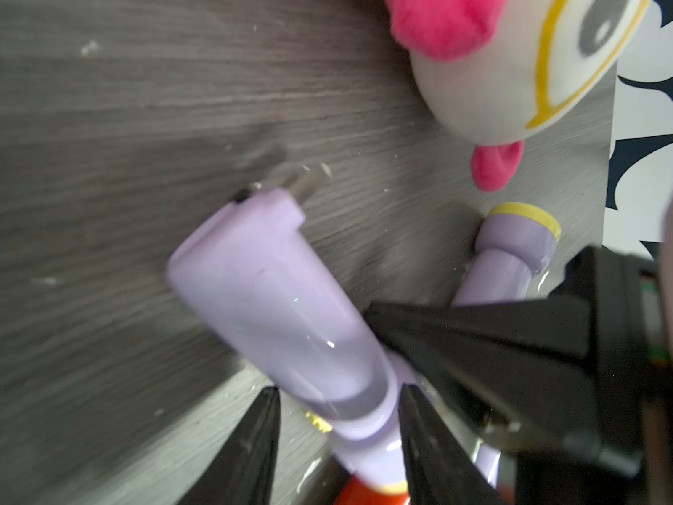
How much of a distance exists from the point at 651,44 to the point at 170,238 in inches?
27.57

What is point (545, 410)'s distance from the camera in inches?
3.24

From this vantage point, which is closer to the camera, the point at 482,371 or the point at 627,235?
the point at 482,371

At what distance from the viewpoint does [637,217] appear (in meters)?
0.50

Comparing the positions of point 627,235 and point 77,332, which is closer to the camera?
point 77,332

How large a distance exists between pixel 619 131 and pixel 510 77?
59.1 cm

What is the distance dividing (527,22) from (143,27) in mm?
113

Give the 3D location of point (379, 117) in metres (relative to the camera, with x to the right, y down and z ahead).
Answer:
(0.020, -0.060, 0.132)

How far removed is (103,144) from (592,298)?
0.16 metres

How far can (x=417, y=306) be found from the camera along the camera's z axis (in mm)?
115

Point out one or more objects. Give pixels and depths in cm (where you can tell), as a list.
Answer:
- plug [302,183]
- lilac flashlight [274,314]: 7.5 cm

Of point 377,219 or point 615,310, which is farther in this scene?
point 377,219

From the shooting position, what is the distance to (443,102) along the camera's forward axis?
0.12 meters

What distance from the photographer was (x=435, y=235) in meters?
0.17

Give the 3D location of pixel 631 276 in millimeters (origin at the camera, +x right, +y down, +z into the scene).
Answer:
(109, 8, 104)

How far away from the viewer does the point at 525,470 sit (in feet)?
0.34

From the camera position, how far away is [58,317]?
7.4cm

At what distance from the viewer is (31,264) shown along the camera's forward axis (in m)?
0.07
